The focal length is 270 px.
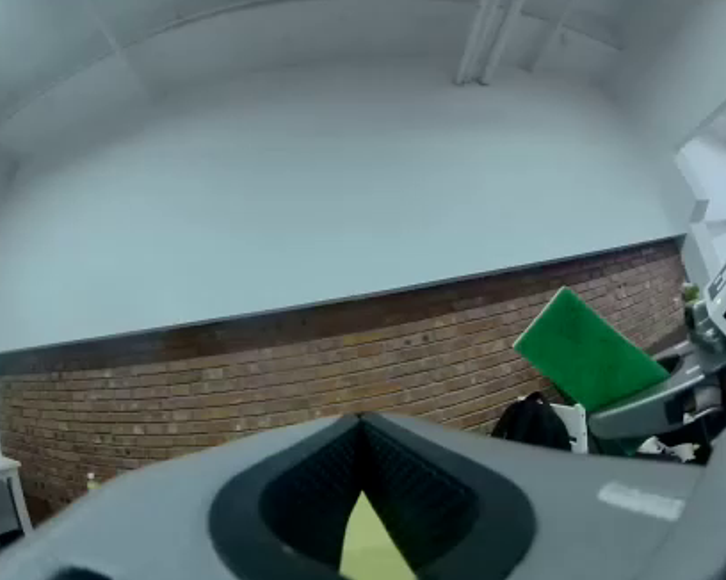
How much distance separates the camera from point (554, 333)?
195 mm

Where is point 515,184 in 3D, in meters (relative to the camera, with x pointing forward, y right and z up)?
(1.321, 0.843, 0.581)

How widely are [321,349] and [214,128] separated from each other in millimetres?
1401

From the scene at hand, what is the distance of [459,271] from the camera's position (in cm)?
115.5

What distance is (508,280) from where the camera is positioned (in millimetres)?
1311

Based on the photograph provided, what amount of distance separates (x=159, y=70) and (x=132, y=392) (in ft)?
6.531

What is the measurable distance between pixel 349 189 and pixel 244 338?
860mm

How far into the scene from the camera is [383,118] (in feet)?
4.542

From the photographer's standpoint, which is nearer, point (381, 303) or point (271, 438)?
point (271, 438)

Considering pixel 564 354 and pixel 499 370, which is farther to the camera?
pixel 499 370

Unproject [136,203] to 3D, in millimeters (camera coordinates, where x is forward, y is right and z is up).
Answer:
(1152, -1234, 471)

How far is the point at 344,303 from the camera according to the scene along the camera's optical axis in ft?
4.033

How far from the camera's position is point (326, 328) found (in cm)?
119.5

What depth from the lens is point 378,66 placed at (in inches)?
59.99

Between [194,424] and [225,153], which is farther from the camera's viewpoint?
[225,153]

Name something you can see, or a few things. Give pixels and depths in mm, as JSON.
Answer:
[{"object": "sponge", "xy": [591, 351], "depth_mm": 178}]

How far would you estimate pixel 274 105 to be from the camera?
4.495 feet

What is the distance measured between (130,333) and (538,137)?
2574mm
